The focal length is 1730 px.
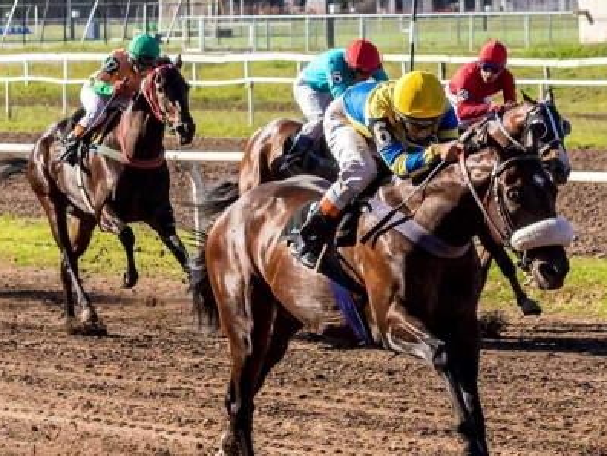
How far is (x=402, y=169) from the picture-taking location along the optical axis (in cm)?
703

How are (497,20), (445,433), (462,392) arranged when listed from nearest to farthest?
(462,392)
(445,433)
(497,20)

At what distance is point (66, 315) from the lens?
1209 centimetres

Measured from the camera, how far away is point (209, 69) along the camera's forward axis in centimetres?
3326

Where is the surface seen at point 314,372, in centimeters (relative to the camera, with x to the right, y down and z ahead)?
(7, 84, 1009)

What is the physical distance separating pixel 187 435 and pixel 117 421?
0.49m

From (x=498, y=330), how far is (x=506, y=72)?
1666 mm

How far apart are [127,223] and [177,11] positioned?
32.5 m

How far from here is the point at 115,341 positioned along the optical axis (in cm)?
1129

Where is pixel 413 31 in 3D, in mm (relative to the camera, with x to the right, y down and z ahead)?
(835, -1499, 13292)

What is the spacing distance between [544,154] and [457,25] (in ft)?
98.1

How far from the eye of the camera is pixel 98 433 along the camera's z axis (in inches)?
332

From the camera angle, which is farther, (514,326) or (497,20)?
(497,20)

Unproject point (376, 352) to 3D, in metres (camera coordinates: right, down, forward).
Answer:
(0.45, 0.77, 10.77)

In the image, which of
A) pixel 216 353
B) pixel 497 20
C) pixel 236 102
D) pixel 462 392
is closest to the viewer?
pixel 462 392

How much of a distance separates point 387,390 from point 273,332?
1.98 m

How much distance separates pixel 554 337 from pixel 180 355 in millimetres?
2446

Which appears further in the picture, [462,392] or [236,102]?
[236,102]

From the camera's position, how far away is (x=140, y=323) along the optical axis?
12045 mm

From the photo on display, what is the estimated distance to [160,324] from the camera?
471 inches

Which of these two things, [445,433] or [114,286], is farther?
[114,286]

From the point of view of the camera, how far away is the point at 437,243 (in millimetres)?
6899

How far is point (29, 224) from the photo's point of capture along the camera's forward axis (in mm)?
16775
